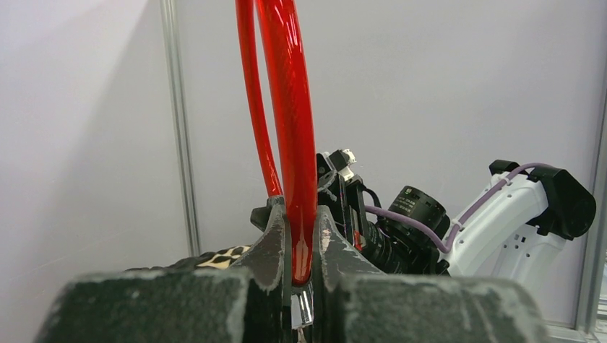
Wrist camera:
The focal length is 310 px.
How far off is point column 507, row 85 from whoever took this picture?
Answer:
66.7 centimeters
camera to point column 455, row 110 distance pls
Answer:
70.8 centimeters
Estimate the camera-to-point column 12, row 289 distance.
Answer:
56.2 centimeters
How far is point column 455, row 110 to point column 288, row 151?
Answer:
70.7 centimeters
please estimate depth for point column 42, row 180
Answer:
60.3 centimeters
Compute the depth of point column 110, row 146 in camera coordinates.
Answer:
73.6 centimeters
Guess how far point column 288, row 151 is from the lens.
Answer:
11.0 centimeters
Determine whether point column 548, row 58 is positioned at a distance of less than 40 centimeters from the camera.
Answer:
nope
